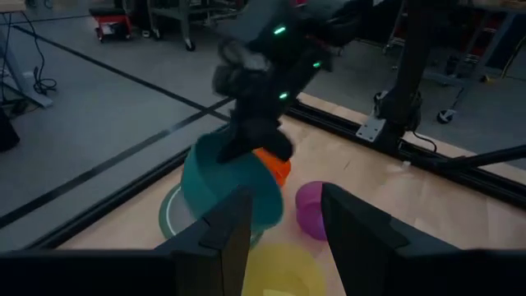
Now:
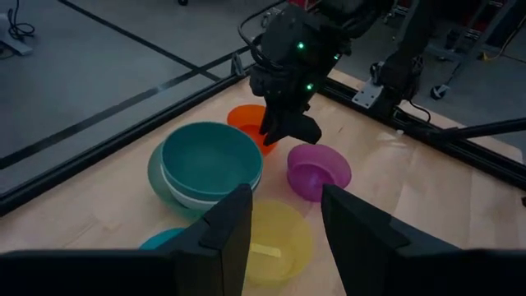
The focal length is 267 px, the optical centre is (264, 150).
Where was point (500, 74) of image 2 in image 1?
[506, 95]
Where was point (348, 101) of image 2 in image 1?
[352, 136]
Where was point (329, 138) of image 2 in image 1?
[335, 175]
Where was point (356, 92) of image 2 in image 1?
[359, 126]
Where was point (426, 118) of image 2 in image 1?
[432, 148]
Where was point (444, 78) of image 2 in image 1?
[449, 102]
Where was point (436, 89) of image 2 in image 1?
[443, 113]
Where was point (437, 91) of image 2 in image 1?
[444, 116]
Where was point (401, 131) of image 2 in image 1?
[408, 163]
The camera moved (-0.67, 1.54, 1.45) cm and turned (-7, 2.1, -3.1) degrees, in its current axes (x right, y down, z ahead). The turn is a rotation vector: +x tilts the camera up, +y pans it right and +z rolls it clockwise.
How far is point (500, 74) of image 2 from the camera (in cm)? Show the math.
In image 1: (506, 95)
Lens distortion: small
Corrected for the turn = (506, 95) rotated by (7, -2.1, 3.1) degrees = (499, 75)
Parallax in x = 499 − 500 = -1 px, too small to triangulate
Estimated depth ≈ 331.2 cm
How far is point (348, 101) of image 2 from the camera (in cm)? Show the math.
In image 1: (352, 136)
Lens distortion: small
Corrected for the turn = (352, 136) rotated by (7, -2.1, 3.1) degrees = (344, 108)
Parallax in y = 108 − 101 = 7 px, too small to triangulate
Estimated depth ≈ 73.4 cm
